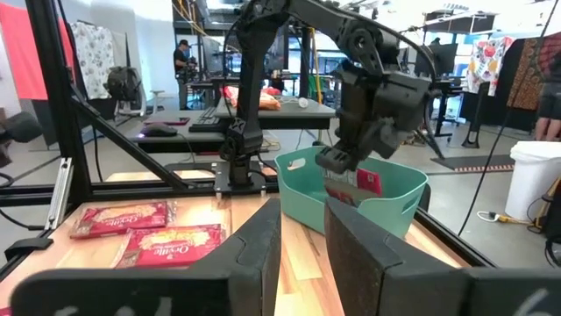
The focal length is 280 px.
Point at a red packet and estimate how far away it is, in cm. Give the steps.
Position in the image: (353, 187)
Edge pixels: (325, 189), (381, 186)
Apparent span = √((381 - 325)² + (189 - 186)²) = 56 px
Physical span ≈ 10.7 cm
Depth = focal length · physical span / apparent span = 280 · 10.7 / 56 = 53.5 cm
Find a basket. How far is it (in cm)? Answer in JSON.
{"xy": [307, 205], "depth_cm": 53.8}
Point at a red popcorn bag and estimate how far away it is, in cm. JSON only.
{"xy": [102, 222], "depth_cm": 53.5}
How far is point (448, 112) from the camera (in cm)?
494.3
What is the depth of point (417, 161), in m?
3.44
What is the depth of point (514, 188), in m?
2.17
